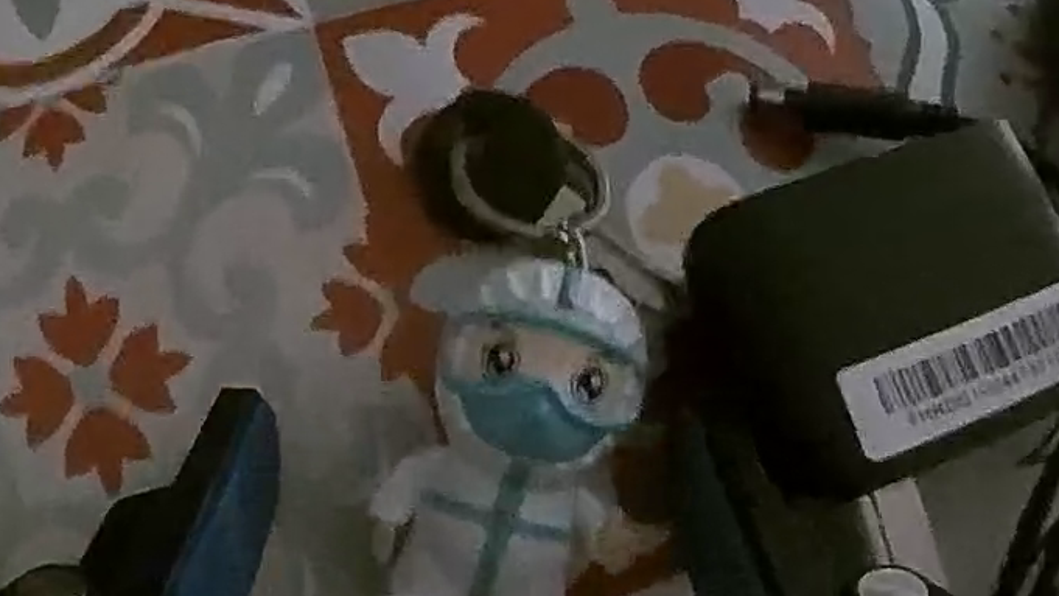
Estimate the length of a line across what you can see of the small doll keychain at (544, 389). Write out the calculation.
Physical size: about 2.5 cm
Opposite edges: (436, 376), (643, 401)
Size in pixels = sqrt((643 - 436)^2 + (401 - 376)^2) = 209 px
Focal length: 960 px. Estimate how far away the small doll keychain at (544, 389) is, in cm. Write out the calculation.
Distance = focal length * physical size / size in pixels = 960 * 2.5 / 209 = 11.5 cm
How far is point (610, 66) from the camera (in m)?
0.154
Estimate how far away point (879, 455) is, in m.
0.099
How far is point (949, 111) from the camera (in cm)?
14.2
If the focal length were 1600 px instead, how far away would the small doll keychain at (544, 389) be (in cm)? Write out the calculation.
Distance = focal length * physical size / size in pixels = 1600 * 2.5 / 209 = 19.1 cm
